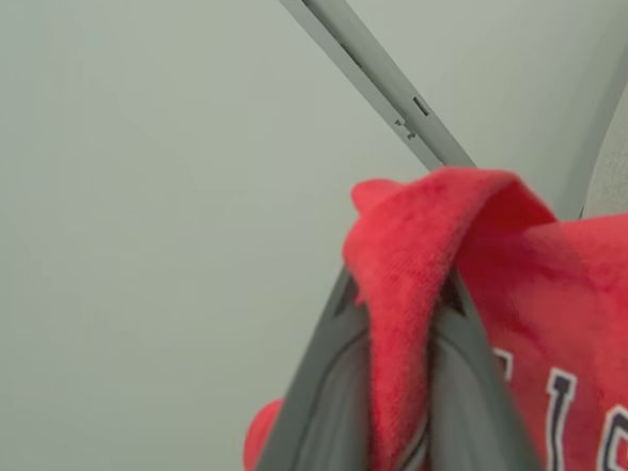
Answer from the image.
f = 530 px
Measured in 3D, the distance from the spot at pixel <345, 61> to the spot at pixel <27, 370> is 51 centimeters.
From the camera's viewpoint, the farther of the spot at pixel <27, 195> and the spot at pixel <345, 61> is the spot at pixel <345, 61>.
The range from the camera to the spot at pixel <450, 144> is 78 centimeters.
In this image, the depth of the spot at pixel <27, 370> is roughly 47 centimeters.
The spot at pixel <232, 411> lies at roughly 57 centimeters from the camera.
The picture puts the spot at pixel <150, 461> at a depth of 52 centimeters.
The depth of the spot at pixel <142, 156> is 55 centimeters.
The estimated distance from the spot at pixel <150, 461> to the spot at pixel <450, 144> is 57 centimeters.
